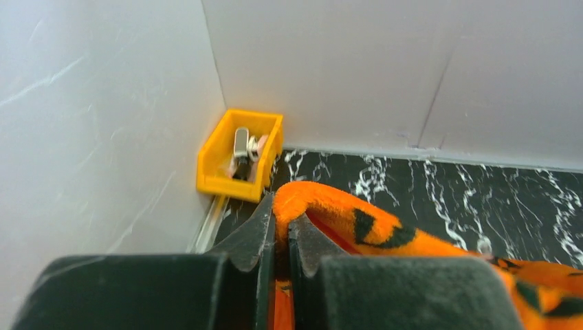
Depth estimate for point (x=58, y=198), please. Use cm.
approximately 26.3 centimeters
What's the distance to point (x=191, y=231) from the camera position, in cm?
approximately 53.5 centimeters
farther from camera: point (x=414, y=19) than point (x=40, y=256)? True or false?
true
